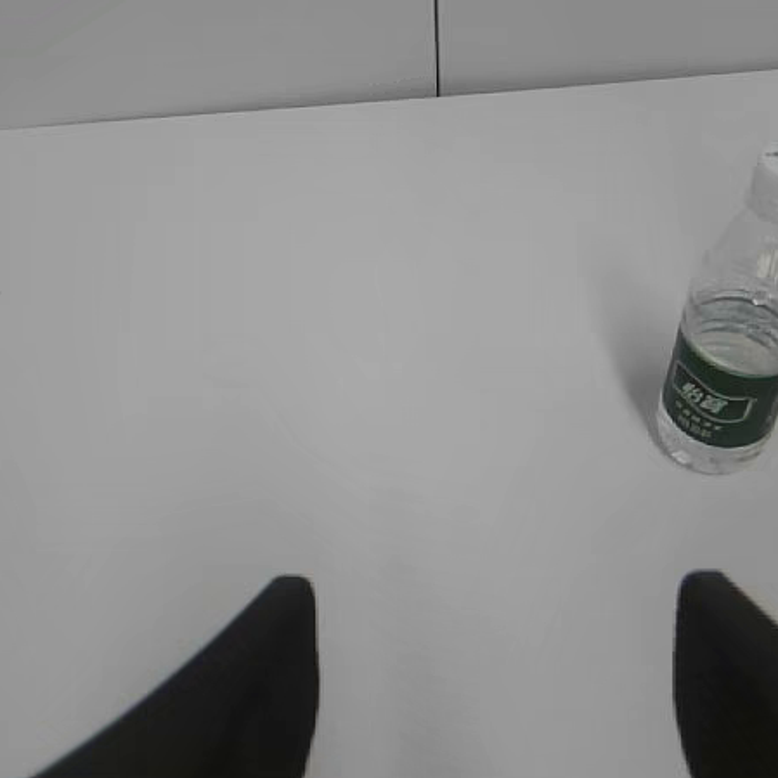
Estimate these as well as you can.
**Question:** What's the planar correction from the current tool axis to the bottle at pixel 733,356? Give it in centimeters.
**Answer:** right by 10.9 cm and down by 4.8 cm

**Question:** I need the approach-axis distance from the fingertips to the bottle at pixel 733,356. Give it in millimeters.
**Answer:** 265 mm

